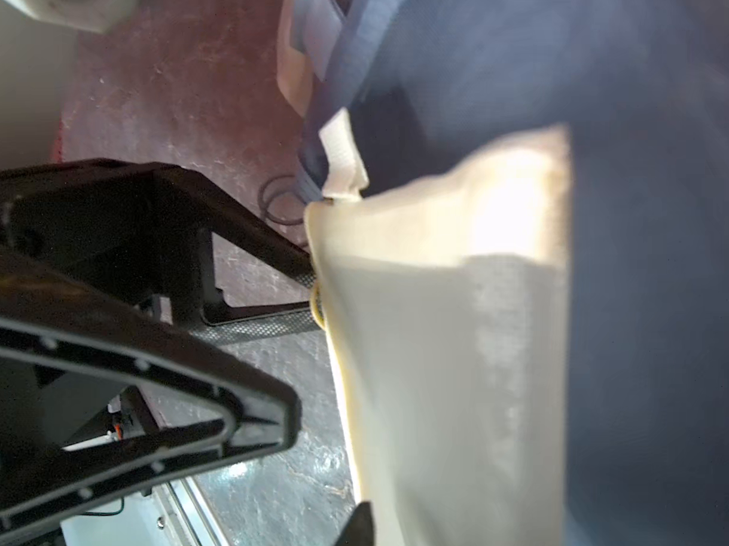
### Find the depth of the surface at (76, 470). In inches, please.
3.9

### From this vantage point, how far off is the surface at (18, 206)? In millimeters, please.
111

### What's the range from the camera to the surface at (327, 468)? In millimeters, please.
192

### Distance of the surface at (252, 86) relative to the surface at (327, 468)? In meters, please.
0.178

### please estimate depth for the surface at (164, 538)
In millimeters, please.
377

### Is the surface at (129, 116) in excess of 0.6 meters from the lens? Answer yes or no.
no

